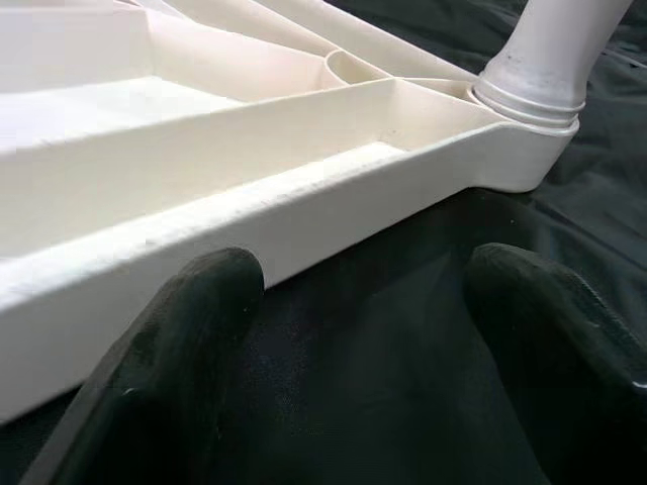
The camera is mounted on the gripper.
**Question:** Which object lies further away from the lens, the spot at [535, 373] or the spot at [519, 47]? Answer in JSON.
**Answer:** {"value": "spot at [519, 47]"}

**Question:** How far off is the spot at [273, 412] from whoever took this picture (millimeters)? Answer in JSON.
**Answer:** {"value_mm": 119}

**Question:** From where this photo was taken, how far away is the spot at [193, 465] (millimeters)? Answer in JSON.
**Answer:** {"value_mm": 65}

**Question:** Work out how far the spot at [159, 16] is from the spot at [346, 381]. Report lengths in millimeters. Answer in JSON.
**Answer:** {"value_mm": 229}

**Question:** distance from camera to the spot at [159, 16] (millimeters)? Answer in JSON.
**Answer:** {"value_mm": 237}

**Question:** Estimate the camera's range to the spot at [542, 337]. Report lengths in millimeters. Answer in JSON.
**Answer:** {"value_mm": 70}

**Question:** What depth would a depth sensor at the camera report for the spot at [346, 381] (millimeters)? Answer in JSON.
**Answer:** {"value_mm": 130}

